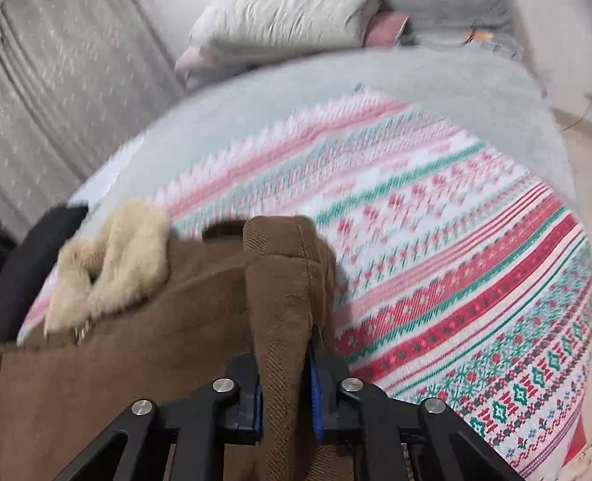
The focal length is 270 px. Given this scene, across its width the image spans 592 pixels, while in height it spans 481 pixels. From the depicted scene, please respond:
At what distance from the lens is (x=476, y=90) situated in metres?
0.322

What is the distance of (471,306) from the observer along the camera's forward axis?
0.495ft

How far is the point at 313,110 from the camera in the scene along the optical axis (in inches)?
16.90

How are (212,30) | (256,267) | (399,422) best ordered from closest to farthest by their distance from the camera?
1. (399,422)
2. (256,267)
3. (212,30)

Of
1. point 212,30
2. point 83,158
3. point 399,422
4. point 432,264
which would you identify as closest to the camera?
point 399,422

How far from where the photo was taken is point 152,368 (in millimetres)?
161

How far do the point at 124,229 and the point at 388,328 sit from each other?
0.305 meters

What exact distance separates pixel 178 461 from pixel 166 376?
137 mm

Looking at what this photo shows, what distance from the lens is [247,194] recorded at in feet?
1.082

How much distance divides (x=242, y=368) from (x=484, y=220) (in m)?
0.216

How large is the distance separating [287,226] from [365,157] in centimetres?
18.9

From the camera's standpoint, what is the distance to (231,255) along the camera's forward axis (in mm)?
206

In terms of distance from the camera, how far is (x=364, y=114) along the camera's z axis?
0.364m

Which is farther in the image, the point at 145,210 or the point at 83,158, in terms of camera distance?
the point at 83,158

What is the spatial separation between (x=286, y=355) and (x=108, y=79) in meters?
2.815

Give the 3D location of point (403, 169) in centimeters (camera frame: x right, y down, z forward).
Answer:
(11.3, -7.6, 26.0)

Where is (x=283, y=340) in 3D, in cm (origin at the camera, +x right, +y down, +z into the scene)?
(-0.5, 3.9, 10.1)

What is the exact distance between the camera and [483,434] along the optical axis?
3.72 inches

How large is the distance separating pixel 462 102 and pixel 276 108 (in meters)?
0.350

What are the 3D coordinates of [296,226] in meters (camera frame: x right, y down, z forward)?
(0.000, -0.008, 0.150)

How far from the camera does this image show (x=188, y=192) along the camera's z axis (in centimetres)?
40.1

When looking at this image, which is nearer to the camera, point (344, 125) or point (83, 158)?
point (344, 125)

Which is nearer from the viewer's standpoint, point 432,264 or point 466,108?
point 432,264
